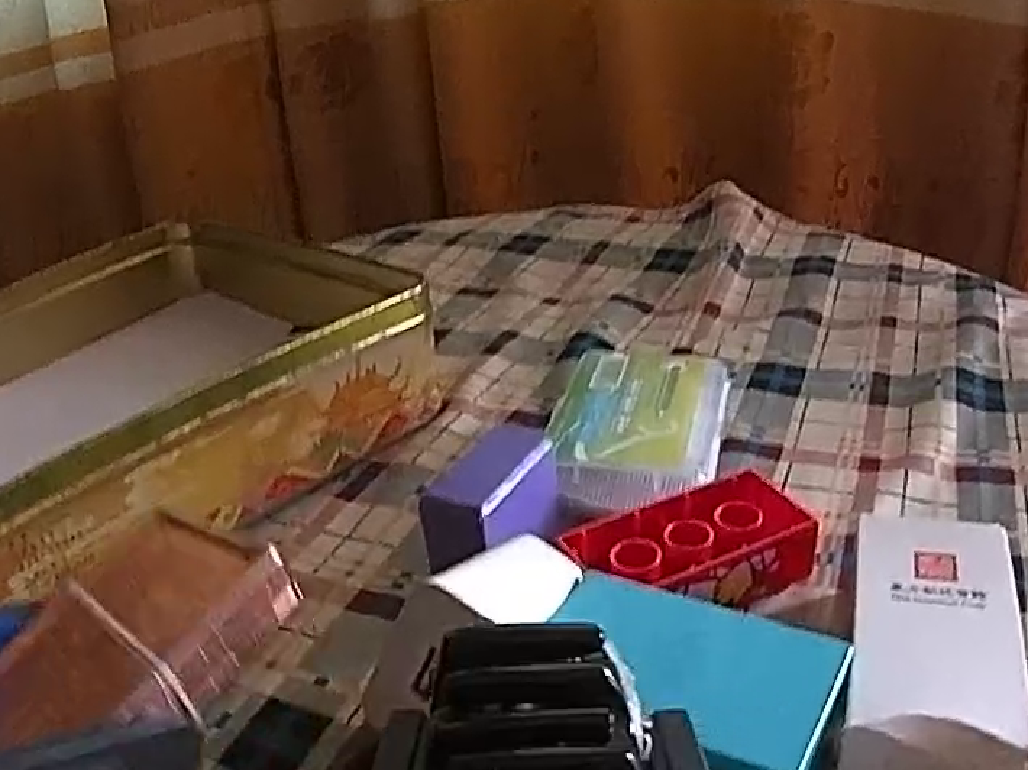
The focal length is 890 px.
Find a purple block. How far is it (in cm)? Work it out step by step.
Location: (501, 494)
Endpoints: (420, 514), (555, 471)
Apparent size = sqrt((555 - 420)**2 + (514 - 471)**2) = 142 px
Physical size ~ 3.8 cm
Depth = focal length * physical size / apparent size = 890 * 3.8 / 142 = 23.8 cm
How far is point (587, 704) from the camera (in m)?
0.11
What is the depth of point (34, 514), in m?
0.22
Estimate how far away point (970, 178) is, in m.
0.61
